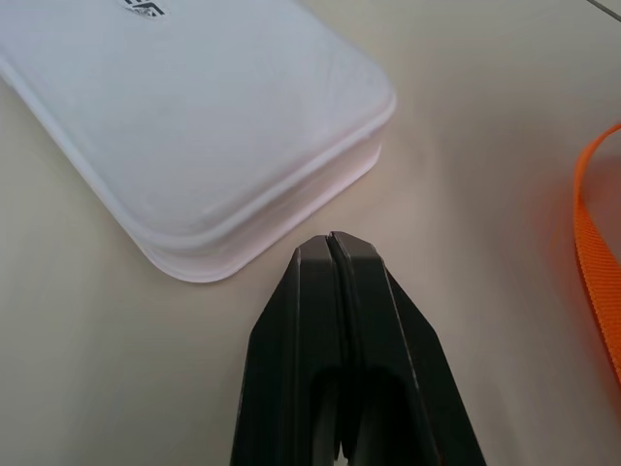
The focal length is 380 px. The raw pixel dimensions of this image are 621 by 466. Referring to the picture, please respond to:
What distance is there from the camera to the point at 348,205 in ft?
0.391

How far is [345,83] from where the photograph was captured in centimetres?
10.4

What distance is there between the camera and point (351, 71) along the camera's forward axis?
0.106 m

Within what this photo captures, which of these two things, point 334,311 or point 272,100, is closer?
point 334,311

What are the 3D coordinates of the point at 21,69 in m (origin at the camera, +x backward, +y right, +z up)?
(-0.100, -0.075, 0.043)

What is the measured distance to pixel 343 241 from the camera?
7.8cm

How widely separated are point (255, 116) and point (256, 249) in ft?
0.112

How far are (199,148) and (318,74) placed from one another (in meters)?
0.040

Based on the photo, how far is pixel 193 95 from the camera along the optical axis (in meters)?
0.097

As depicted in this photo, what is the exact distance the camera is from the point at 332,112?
3.87 inches

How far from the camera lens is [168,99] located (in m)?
0.096

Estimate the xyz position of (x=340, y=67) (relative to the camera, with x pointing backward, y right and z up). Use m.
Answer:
(-0.106, 0.010, 0.046)

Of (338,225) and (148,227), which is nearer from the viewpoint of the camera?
(148,227)

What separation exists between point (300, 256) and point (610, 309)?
0.084 m

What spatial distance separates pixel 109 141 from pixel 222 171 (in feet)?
0.093

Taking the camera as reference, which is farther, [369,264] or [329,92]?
[329,92]

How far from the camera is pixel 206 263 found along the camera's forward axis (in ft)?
0.313

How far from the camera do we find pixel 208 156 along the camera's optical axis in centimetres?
8.8

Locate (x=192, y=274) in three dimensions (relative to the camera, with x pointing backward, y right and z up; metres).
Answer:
(-0.099, -0.029, -0.011)

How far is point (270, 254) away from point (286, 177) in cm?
2.6

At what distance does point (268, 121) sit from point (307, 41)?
0.108 ft
